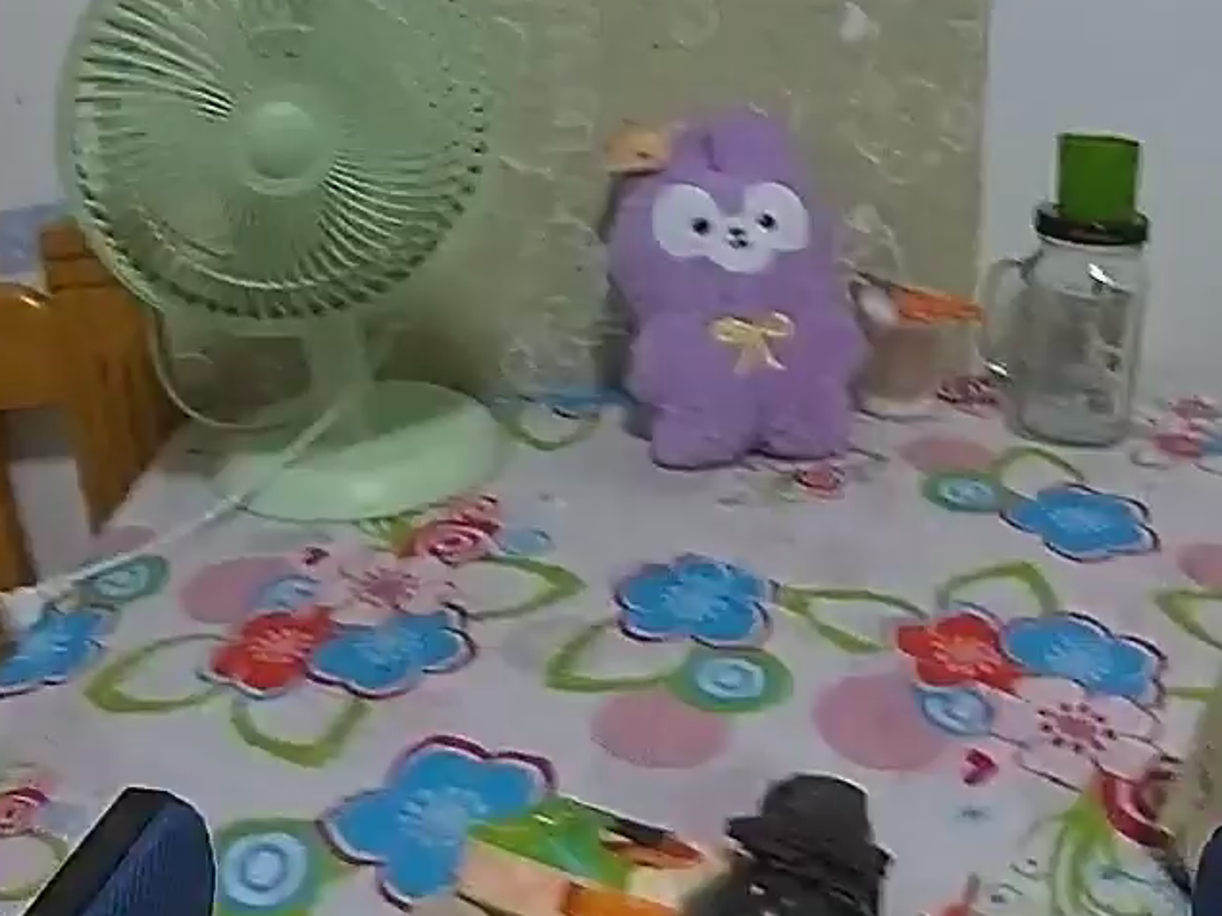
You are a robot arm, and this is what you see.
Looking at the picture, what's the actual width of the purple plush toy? around 0.127 m
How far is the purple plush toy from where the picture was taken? around 0.683 m
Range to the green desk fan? around 0.493 m
